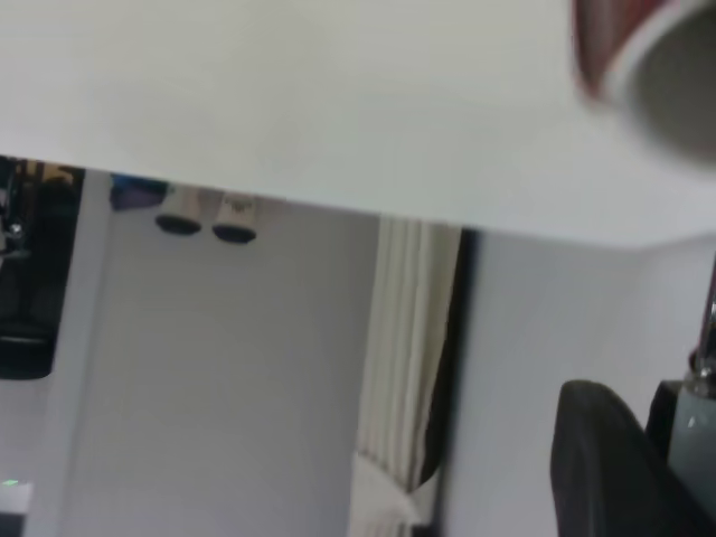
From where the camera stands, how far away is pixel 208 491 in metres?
1.210

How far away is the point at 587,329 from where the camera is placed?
69.4cm

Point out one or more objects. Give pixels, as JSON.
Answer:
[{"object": "spoon handle", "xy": [696, 443]}]

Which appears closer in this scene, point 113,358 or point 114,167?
point 114,167

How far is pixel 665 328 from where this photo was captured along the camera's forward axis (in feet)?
1.898

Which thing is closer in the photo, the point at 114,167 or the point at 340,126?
the point at 340,126

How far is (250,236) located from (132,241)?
0.649 feet

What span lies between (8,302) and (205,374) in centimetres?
76.8

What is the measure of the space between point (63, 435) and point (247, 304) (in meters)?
0.376

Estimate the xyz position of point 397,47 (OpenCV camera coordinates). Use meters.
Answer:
(0.012, -0.089, 0.268)

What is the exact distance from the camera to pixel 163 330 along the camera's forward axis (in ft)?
3.927

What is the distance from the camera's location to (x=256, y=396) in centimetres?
123.0

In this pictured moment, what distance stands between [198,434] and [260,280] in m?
0.291

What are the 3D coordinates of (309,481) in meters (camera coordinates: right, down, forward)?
(-0.102, 0.372, 1.246)

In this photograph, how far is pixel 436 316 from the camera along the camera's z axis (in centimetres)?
103.5

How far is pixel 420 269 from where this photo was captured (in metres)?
1.033

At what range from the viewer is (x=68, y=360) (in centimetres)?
117.1

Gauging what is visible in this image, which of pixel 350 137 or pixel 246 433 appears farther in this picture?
pixel 246 433
